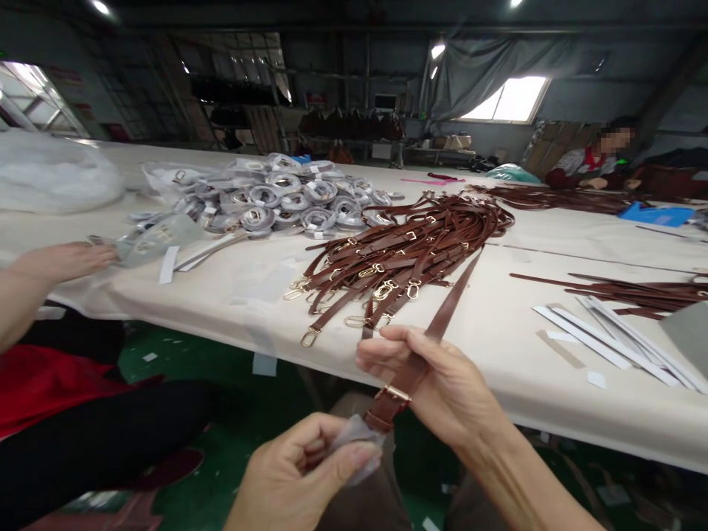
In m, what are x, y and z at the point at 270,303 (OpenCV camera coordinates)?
(-0.161, 0.099, 0.502)

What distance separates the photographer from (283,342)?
480 millimetres

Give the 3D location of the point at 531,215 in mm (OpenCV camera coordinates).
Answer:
(754, -286, 911)

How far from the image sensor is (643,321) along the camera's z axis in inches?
16.22

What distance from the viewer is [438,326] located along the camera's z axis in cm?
24.7

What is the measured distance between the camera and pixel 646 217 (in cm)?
85.0

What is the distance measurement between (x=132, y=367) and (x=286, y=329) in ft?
3.79

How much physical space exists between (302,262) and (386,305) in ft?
0.87

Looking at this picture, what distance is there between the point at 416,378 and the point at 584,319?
17.99 inches

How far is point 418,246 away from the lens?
605mm

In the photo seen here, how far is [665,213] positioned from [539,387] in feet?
4.11

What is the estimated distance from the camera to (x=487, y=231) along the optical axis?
28.55 inches

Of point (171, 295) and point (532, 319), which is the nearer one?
point (532, 319)

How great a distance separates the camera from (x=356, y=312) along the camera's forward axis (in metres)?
0.46

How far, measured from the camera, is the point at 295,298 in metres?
0.51

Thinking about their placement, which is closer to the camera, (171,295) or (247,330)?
(247,330)

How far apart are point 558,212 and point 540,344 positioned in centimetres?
96.0

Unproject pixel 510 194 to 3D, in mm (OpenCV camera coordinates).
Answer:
(883, -528, 1217)

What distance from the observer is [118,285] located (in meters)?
0.58

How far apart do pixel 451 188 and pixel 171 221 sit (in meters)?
1.35
